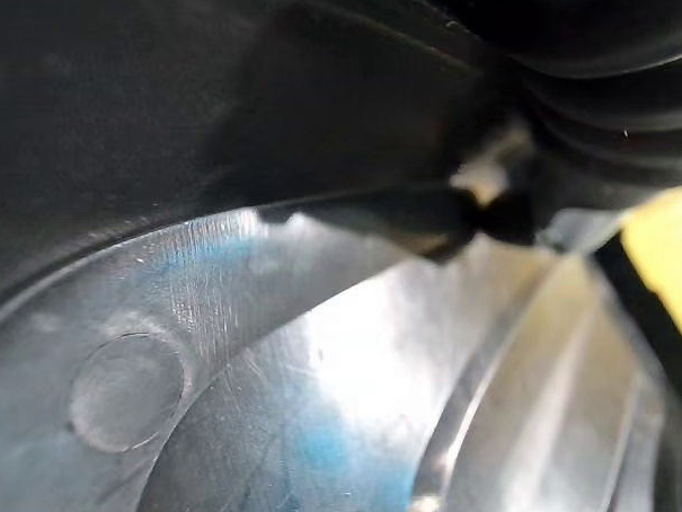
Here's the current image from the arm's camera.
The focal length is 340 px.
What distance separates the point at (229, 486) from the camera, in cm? roughly 6.8 cm
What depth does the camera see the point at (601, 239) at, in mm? roughly 101 mm
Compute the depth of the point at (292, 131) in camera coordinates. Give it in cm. roughly 7.5 cm
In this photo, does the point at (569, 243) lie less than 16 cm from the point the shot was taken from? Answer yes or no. yes
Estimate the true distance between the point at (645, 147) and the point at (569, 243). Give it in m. roughly 0.048 m
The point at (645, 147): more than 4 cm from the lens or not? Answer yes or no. yes
